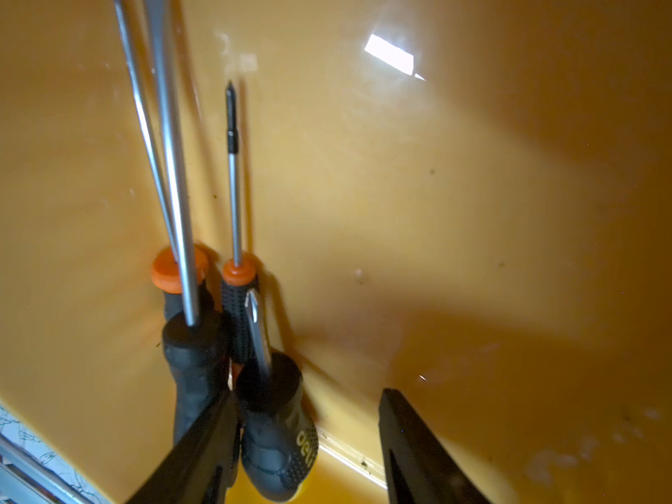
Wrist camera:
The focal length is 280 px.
- what's the in-plane offset to the stubby black-handled screwdriver at [277, 418] from the tool tip's line
Roughly is fine. Answer in a sentence.
- Lining the jaws up with the stubby black-handled screwdriver at [277, 418] requires a translation of 1cm left and 1cm down.
